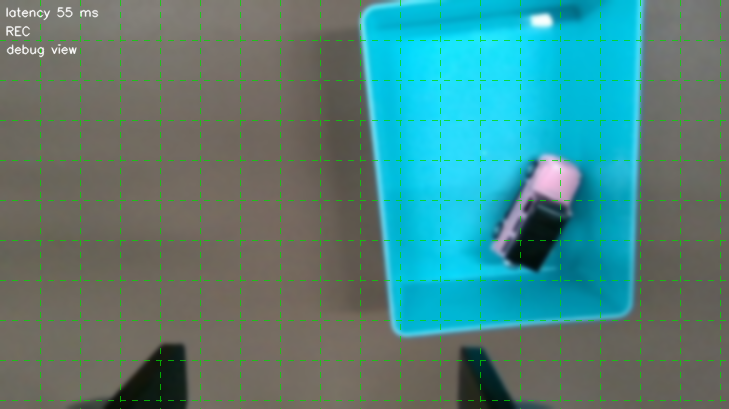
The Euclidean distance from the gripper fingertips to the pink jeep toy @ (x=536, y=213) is 382 mm.
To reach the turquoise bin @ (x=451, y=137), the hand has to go right.
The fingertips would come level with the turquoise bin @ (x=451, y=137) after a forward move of 374 mm.
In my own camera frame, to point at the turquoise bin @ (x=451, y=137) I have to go up.
